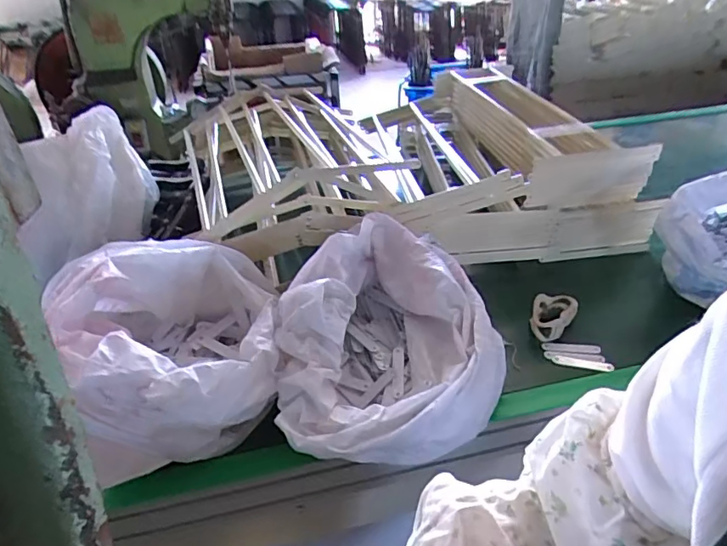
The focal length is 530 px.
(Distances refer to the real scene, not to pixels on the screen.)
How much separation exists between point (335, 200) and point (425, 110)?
663 millimetres

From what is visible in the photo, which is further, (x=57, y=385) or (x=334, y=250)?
(x=334, y=250)

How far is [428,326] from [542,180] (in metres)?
0.345

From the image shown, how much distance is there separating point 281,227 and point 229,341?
0.725ft

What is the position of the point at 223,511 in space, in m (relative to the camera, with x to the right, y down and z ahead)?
(-0.185, 0.317, 0.713)

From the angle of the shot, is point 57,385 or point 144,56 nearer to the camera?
point 57,385

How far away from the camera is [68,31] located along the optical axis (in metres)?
1.780

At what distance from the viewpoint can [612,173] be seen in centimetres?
95.8

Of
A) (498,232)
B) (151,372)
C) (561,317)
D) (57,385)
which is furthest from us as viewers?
(498,232)

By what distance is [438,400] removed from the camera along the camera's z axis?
64.7cm

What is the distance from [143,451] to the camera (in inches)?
25.68

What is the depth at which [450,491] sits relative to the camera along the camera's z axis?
0.343m

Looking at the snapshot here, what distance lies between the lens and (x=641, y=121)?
5.567 ft

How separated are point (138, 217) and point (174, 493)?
1.969ft

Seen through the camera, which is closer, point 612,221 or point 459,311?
point 459,311

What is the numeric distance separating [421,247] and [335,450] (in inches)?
14.40

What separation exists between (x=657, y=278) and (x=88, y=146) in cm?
111.5

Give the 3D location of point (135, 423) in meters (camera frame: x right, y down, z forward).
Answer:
(-0.271, 0.178, 0.640)

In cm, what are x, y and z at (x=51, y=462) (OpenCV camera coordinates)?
(-9.3, 5.7, 16.2)

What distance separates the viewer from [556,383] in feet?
2.535

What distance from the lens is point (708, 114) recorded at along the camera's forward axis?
6.227 ft

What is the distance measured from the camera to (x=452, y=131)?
146.4cm

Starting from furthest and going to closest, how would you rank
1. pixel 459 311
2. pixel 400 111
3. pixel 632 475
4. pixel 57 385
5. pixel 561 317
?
pixel 400 111
pixel 561 317
pixel 459 311
pixel 632 475
pixel 57 385
